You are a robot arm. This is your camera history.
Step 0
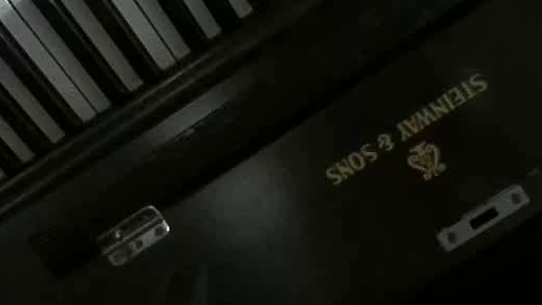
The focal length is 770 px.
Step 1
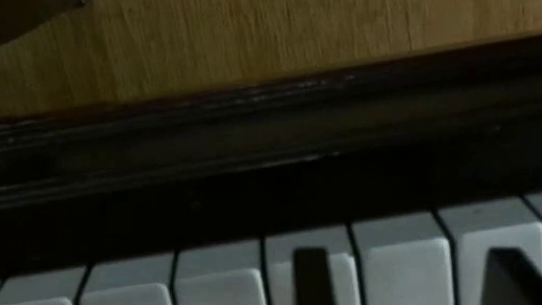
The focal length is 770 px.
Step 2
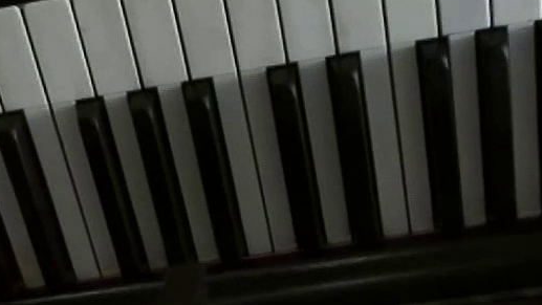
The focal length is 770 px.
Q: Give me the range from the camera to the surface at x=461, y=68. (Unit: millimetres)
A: 362
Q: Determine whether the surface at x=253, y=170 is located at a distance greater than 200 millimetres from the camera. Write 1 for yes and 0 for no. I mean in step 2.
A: 1
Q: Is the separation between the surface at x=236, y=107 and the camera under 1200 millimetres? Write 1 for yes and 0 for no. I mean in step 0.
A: 1
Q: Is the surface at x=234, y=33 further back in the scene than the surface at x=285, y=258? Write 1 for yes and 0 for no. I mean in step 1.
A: 1
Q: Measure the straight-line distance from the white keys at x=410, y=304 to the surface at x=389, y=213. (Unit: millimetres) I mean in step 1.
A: 25
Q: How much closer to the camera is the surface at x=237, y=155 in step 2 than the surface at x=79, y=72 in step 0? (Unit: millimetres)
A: 173
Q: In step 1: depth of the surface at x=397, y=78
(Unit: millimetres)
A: 239
